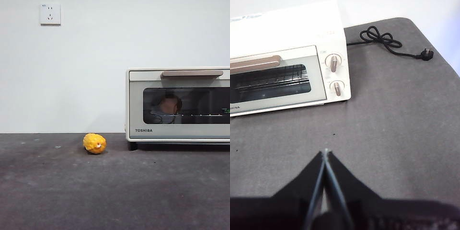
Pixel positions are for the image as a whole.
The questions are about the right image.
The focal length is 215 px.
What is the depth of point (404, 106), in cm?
56.6
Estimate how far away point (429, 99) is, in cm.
57.0
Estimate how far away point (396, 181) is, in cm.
43.5
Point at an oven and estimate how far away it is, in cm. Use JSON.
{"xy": [265, 23], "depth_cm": 53.9}
